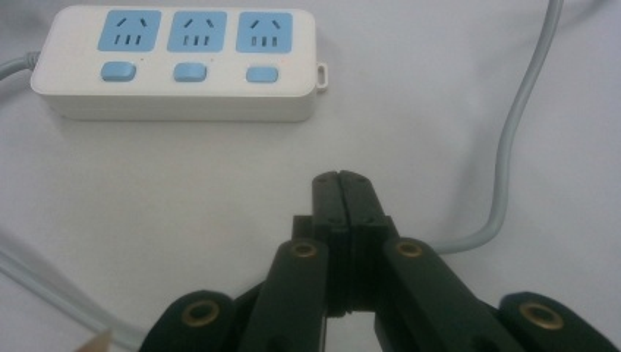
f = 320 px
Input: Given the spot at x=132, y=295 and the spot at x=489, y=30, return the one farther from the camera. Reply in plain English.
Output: Comparing the spot at x=489, y=30 and the spot at x=132, y=295, the more distant object is the spot at x=489, y=30.
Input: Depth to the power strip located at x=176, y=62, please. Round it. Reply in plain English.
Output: The power strip located at x=176, y=62 has a depth from the camera of 19 cm.
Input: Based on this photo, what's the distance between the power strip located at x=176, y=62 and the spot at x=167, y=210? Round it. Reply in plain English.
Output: Measured point to point, the power strip located at x=176, y=62 and the spot at x=167, y=210 are 9 cm apart.
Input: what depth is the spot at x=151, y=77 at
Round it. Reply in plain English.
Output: From where the picture was taken, the spot at x=151, y=77 is about 18 cm away.
